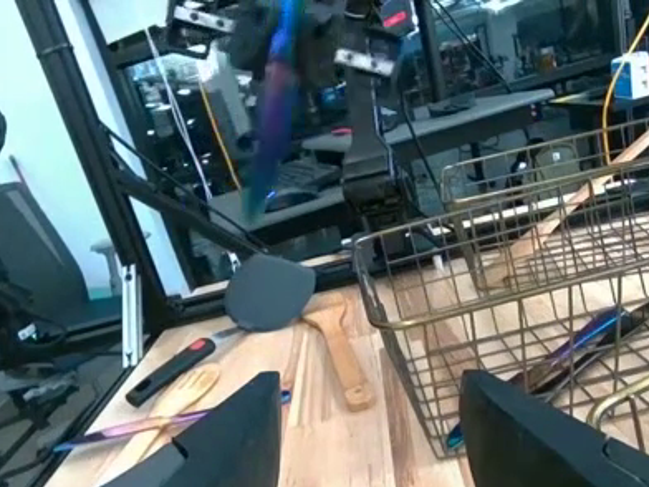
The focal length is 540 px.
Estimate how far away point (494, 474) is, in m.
0.089
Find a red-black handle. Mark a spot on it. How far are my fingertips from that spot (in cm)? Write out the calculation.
Where the fingertips would meet: pixel (378, 391), depth ≈ 10.9 cm
Red-black handle: pixel (182, 361), depth ≈ 60.7 cm
Ahead = object depth − fingertip depth = 60.7 − 10.9 = 49.8 cm
Right of the fingertips ≈ -17.3 cm
Down from the fingertips ≈ 5.2 cm
Straight-line distance = √(ahead² + right² + down²) = √(49.8² + (-17.3)² + 5.2²) = 53.0 cm
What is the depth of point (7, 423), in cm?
283.5
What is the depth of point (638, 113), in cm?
224.0
